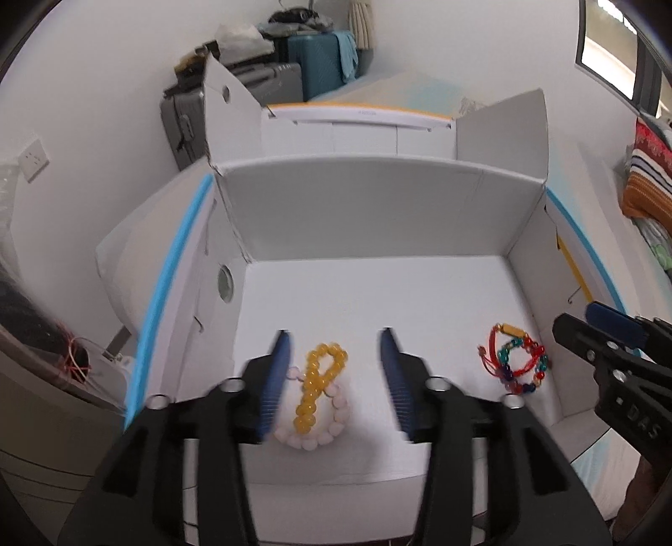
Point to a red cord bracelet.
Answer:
(496, 340)

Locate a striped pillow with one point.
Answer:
(647, 181)

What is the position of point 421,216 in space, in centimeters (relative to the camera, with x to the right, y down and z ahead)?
(8.6, -5.9, 23.8)

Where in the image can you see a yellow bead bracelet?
(319, 378)

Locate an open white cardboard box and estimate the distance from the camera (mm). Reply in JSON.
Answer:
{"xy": [370, 210], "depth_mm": 231}

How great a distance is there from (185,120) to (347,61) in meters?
0.735

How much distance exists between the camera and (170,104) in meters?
0.510

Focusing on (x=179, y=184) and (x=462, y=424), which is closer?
(x=462, y=424)

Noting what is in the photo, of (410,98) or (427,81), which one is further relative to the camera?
(427,81)

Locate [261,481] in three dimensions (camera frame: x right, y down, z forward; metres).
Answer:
(-0.057, 0.163, 0.151)

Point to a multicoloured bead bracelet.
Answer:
(523, 368)

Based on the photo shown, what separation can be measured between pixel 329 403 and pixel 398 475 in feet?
0.278

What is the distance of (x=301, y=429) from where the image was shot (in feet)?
0.563

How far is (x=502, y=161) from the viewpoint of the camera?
0.271 meters

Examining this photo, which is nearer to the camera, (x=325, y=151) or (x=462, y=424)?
(x=462, y=424)

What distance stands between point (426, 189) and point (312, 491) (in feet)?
0.891

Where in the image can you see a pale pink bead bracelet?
(336, 424)

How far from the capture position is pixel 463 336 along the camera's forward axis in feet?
0.740

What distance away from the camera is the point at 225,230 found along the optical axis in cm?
21.5

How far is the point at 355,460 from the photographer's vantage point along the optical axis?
0.163 m

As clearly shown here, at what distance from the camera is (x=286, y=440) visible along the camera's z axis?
0.170 meters

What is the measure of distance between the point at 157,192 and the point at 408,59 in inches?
47.22

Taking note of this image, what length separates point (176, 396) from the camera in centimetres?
11.6
